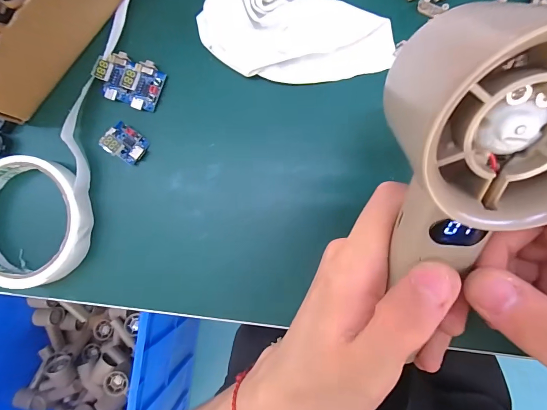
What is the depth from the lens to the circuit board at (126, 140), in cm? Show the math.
Opposite edges: (105, 132), (142, 157)
Actual span parallel to the image plane: about 3.2 cm
Span in the image = sqrt((142 - 105)^2 + (157 - 132)^2) = 45 px
Focal length: about 310 px
Depth = focal length * actual span / span in the image = 310 * 3.2 / 45 = 22.0 cm
